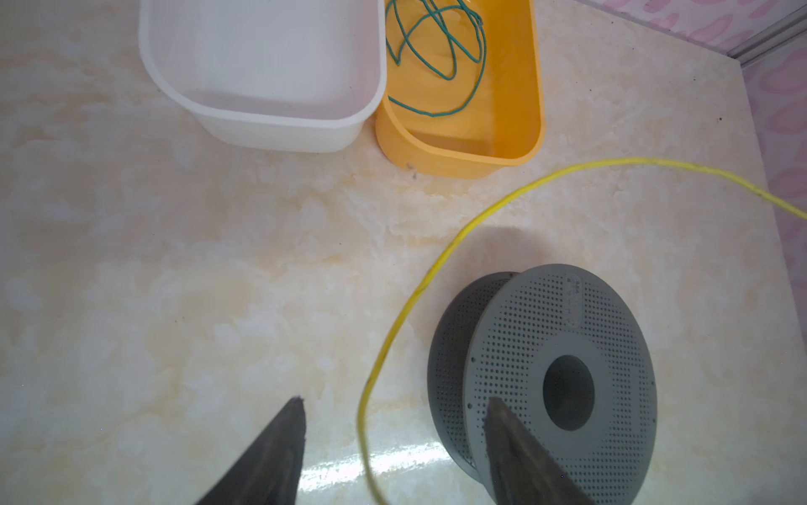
Would a gripper entering from the left border of the photo reach the white bin at column 275, row 69 sooner than one entering from the right border?
Answer: yes
In normalised coordinates running from -1 at the left edge to +1 at the right edge, is the white bin at column 275, row 69's horizontal coordinate negative or positive?
Answer: negative
Suppose a hand presses on the camera-view left side of the perforated grey spool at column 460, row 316 and shoves it sideways; will the perforated grey spool go away from the gripper or toward the gripper?
Answer: away from the gripper
